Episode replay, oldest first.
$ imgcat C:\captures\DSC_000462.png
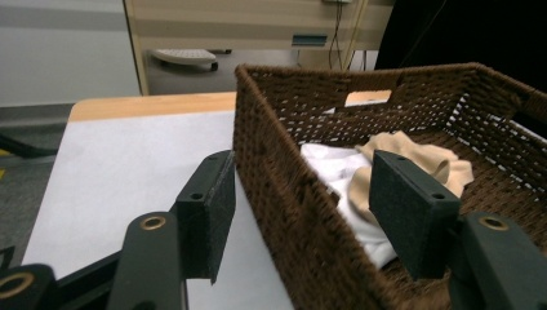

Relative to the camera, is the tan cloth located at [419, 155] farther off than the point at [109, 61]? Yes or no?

no

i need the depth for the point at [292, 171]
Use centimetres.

19.6 cm

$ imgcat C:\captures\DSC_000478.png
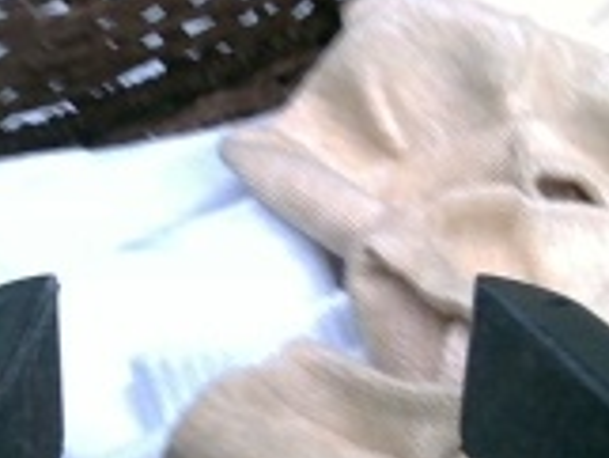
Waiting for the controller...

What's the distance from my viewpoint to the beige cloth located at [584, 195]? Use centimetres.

16.2 cm

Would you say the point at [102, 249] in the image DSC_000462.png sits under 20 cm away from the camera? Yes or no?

no

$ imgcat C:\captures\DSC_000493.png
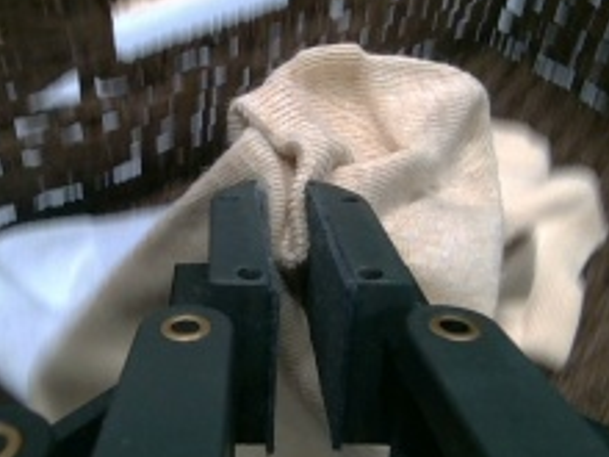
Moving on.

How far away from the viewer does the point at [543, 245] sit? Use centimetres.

23.1 cm

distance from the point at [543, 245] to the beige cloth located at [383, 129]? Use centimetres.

11.4 cm

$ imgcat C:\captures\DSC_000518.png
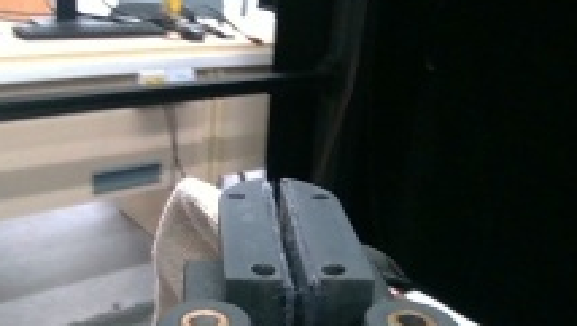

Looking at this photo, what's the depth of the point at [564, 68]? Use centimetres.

132.3 cm

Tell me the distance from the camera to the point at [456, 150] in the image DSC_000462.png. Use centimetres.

43.7 cm

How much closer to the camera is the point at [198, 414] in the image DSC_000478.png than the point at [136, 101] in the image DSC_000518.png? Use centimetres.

108.4 cm

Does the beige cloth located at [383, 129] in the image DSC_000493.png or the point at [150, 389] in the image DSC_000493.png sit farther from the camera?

the beige cloth located at [383, 129] in the image DSC_000493.png

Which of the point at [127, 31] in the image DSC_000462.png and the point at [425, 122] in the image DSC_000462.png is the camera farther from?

the point at [127, 31] in the image DSC_000462.png

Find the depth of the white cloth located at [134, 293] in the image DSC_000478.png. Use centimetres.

15.4 cm

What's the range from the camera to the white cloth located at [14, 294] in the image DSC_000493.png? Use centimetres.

17.8 cm

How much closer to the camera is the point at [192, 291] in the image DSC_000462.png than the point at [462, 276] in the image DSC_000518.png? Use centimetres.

135.2 cm

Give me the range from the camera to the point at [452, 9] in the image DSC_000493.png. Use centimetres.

30.0 cm

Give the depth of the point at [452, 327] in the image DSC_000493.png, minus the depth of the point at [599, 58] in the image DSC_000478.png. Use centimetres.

-9.6 cm

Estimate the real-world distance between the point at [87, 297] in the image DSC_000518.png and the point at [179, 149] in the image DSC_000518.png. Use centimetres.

52.7 cm

